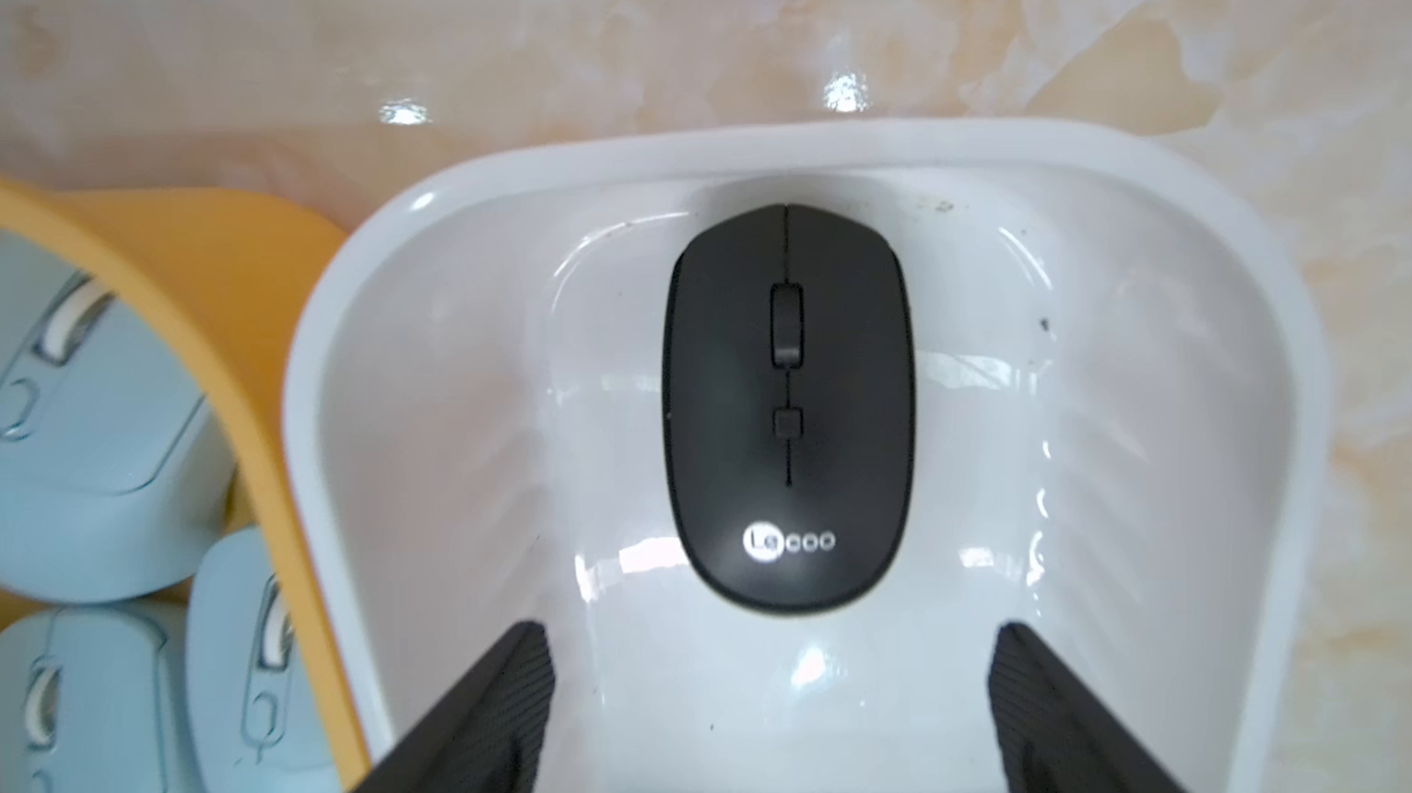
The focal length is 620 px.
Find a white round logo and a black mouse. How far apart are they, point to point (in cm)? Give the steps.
White round logo: pixel (764, 542), depth ≈ 13.8 cm
Black mouse: pixel (788, 343), depth ≈ 12.9 cm
Difference across the image ≈ 4.2 cm
Depth difference = 13.8 − 12.9 = 0.9 cm
Total distance = √(difference across the image² + depth difference²) = √(4.2² + 0.9²) = 4.3 cm
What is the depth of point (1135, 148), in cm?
8.1
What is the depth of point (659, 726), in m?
0.193
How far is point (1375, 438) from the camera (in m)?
0.161
